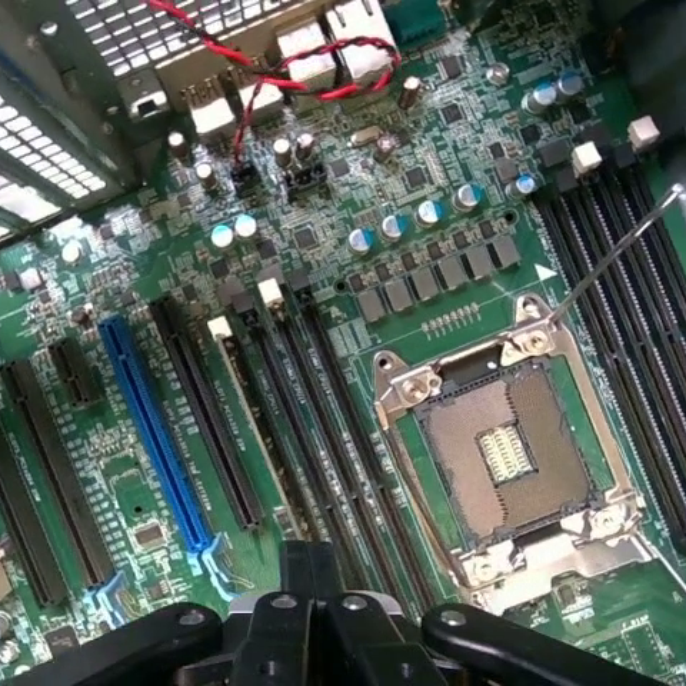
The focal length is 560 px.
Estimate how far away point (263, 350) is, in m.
0.206
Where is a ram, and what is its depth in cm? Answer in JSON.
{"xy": [260, 416], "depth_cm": 20.6}
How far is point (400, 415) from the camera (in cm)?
20.6
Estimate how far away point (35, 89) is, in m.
0.129
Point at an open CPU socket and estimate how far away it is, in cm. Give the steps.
Position in the image: (509, 443)
Opposite edges: (466, 348), (556, 577)
Apparent size = √((556 − 466)² + (577 − 348)²) = 246 px
Physical size ≈ 8.6 cm
Distance = focal length × physical size / apparent size = 560 × 8.6 / 246 = 19.6 cm
